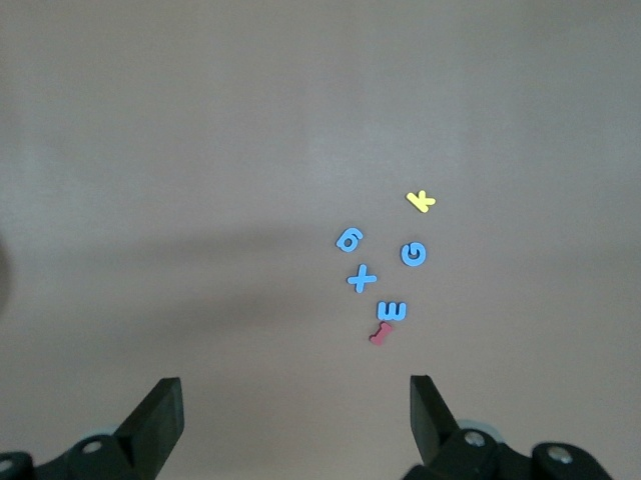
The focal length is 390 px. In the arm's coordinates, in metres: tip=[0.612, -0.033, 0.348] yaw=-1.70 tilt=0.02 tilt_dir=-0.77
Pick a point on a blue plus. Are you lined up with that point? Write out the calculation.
Blue plus: pixel (362, 279)
Spot straight below the gripper: (308, 261)
Error right in the picture ≈ 0.070 m
Error up in the picture ≈ -0.025 m
Picture right, in the arm's axes = (cos(yaw), sin(yaw)) = (cos(-1.70), sin(-1.70)) = (-0.129, -0.992)
Picture up, in the arm's axes = (-sin(yaw), cos(yaw)) = (0.992, -0.129)
Move = error right × picture right + error up × picture up = 0.070 × (-0.129, -0.992) + (-0.025) × (0.992, -0.129) = (-0.034, -0.066) m
Goal = tip + move = (0.612, -0.033) + (-0.034, -0.066) = (0.578, -0.099) m
Length of the move = √((-0.034)² + (-0.066)²) = 0.074 m
Lined up (within 0.02 m)? 0.074 ≥ 0.02, so no
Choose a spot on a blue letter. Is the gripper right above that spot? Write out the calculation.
Blue letter: pixel (388, 312)
Spot straight below the gripper: (308, 261)
Error right in the picture ≈ 0.105 m
Error up in the picture ≈ -0.071 m
Picture right, in the arm's axes = (cos(yaw), sin(yaw)) = (cos(-1.70), sin(-1.70)) = (-0.129, -0.992)
Picture up, in the arm's axes = (-sin(yaw), cos(yaw)) = (0.992, -0.129)
Move = error right × picture right + error up × picture up = 0.105 × (-0.129, -0.992) + (-0.071) × (0.992, -0.129) = (-0.084, -0.095) m
Goal = tip + move = (0.612, -0.033) + (-0.084, -0.095) = (0.528, -0.128) m
Length of the move = √((-0.084)² + (-0.095)²) = 0.127 m
Lined up (within 0.02 m)? 0.127 ≥ 0.02, so no
